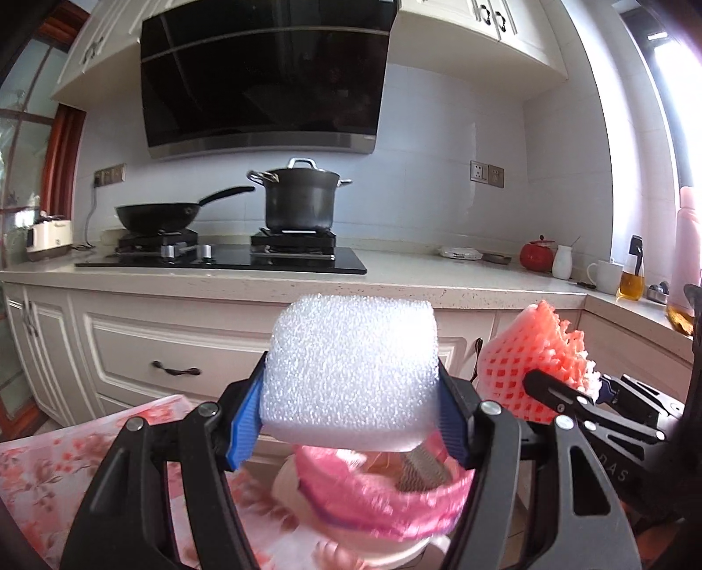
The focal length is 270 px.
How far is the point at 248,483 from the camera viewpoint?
249 millimetres

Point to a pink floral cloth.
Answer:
[53, 478]

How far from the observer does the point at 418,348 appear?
0.11m

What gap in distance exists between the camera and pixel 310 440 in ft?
0.30

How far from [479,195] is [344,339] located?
3.704 ft

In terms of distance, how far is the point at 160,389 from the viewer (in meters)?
0.50

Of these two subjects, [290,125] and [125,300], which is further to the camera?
[290,125]

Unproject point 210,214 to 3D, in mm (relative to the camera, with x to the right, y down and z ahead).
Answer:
(-556, -298, 956)

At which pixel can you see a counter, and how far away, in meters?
(439, 281), 0.494 meters

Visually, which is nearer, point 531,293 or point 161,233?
point 531,293

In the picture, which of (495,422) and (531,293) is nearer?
(495,422)

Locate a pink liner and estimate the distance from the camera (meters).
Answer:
(377, 504), 0.182 meters

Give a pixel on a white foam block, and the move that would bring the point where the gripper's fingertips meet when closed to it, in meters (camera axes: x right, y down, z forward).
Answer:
[351, 373], offset (0.001, -0.002, -0.031)

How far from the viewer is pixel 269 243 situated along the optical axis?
2.109 ft

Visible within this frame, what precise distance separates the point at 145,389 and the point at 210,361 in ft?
0.81

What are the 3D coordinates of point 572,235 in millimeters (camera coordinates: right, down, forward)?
(825, -196, 737)

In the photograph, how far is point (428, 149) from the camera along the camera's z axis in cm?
94.9

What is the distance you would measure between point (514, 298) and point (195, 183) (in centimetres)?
113.8

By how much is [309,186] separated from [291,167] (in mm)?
96

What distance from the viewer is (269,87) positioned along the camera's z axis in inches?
26.86

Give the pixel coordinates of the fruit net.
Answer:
(527,355)

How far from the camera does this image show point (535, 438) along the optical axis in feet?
0.20
